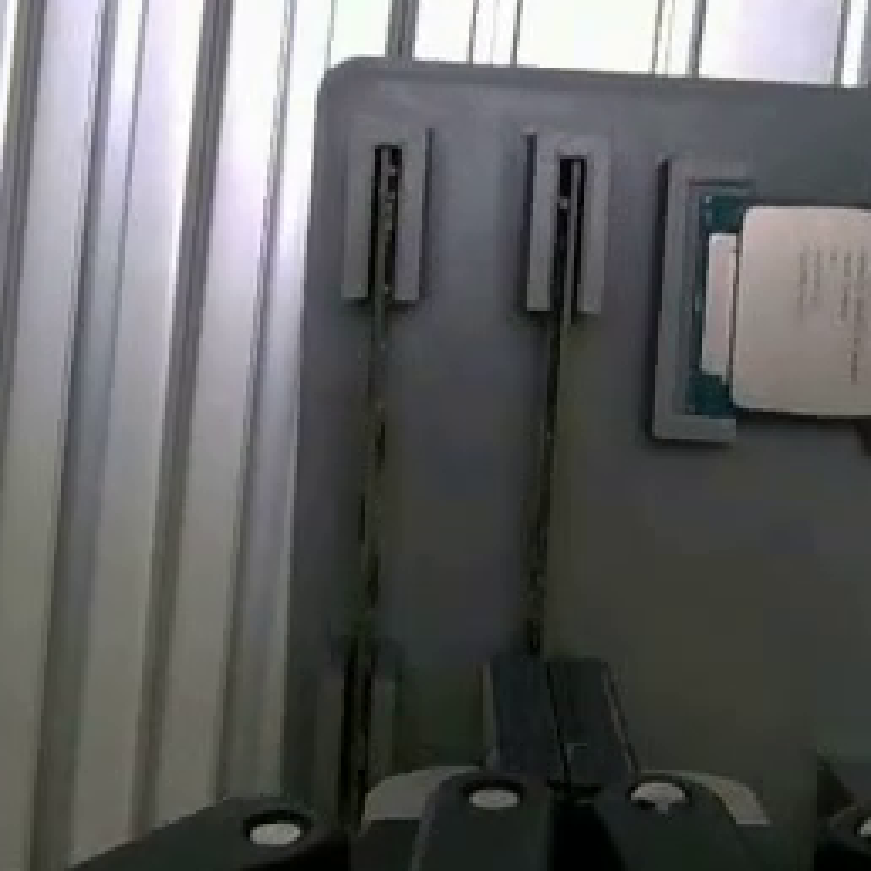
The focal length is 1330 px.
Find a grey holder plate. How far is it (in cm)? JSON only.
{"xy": [795, 595], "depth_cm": 28.3}
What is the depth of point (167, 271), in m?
0.287
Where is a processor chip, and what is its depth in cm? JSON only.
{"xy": [832, 281], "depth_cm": 26.7}
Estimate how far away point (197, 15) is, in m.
0.285
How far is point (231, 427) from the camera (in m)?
0.289
